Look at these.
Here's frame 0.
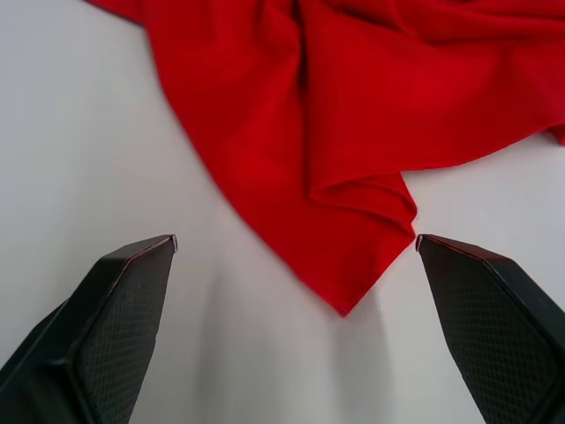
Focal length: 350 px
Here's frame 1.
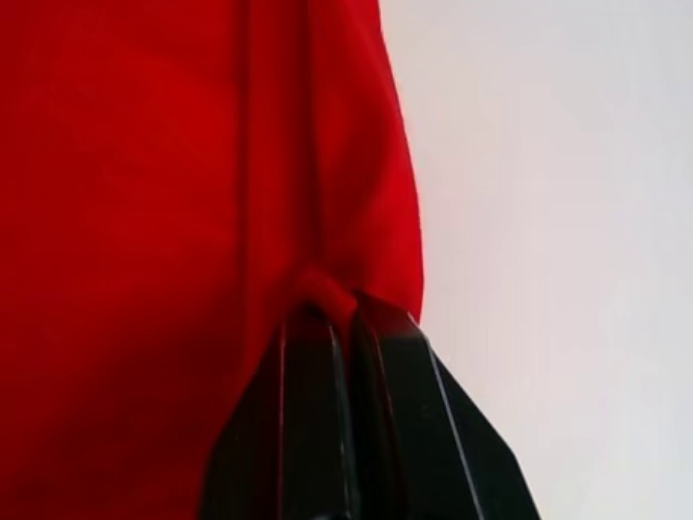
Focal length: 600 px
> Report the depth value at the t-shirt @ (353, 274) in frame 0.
About 121 millimetres
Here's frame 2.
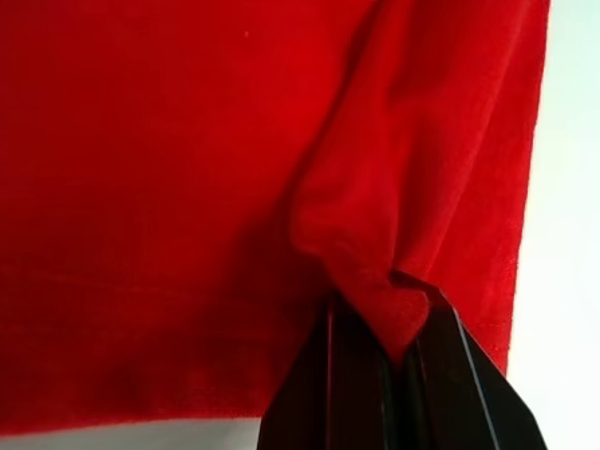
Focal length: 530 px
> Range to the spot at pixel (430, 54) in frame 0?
About 154 millimetres
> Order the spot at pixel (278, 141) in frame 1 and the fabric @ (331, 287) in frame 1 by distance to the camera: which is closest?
The fabric @ (331, 287) in frame 1
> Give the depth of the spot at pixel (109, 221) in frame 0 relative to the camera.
About 119 millimetres
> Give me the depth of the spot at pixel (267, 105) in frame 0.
About 137 millimetres
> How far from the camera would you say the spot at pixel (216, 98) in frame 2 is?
About 78 millimetres
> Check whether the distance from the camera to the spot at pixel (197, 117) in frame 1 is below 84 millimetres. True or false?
False
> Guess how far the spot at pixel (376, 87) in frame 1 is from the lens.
About 118 millimetres
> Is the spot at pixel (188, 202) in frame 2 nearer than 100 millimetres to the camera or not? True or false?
True
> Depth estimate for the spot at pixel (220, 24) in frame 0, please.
About 151 millimetres
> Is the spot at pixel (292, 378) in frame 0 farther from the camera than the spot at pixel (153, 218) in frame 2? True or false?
True
